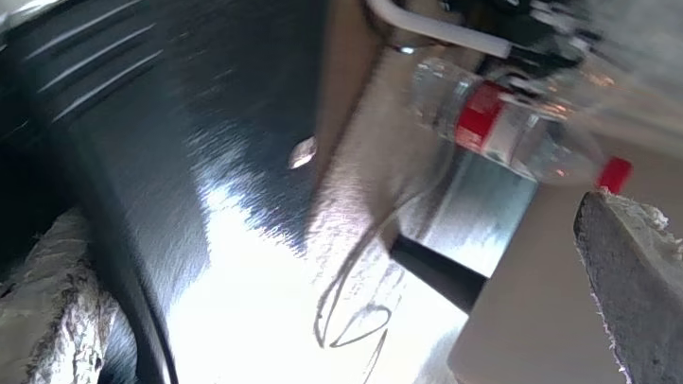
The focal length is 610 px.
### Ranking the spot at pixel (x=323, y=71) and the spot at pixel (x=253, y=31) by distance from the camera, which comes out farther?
spot at pixel (x=323, y=71)

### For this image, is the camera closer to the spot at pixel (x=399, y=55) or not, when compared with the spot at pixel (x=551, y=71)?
no

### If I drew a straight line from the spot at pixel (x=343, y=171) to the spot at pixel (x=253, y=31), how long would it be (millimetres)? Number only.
204

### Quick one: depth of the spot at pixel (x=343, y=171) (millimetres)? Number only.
557

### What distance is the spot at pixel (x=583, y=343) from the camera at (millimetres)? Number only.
622

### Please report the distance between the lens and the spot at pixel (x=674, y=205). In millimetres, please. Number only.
593

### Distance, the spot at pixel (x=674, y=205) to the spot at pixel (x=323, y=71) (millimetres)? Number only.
367

